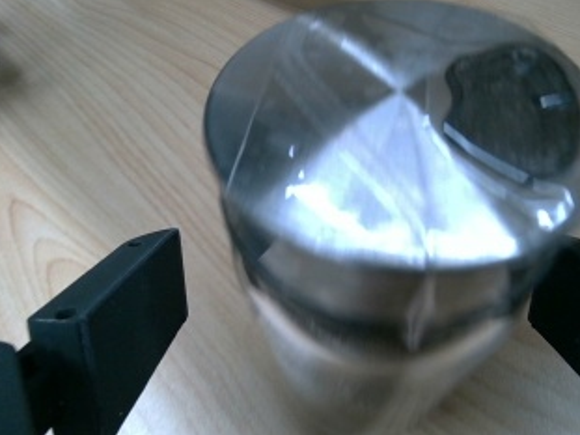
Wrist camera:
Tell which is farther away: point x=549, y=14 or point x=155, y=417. Point x=549, y=14 lies farther out.
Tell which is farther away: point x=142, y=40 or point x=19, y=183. Point x=142, y=40 lies farther out.
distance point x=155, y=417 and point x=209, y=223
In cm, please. Looks like 10.0 cm.
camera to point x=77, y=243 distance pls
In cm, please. Its depth is about 23.6 cm.
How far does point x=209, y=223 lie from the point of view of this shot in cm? Estimated at 23.2 cm.
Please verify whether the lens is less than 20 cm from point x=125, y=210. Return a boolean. false
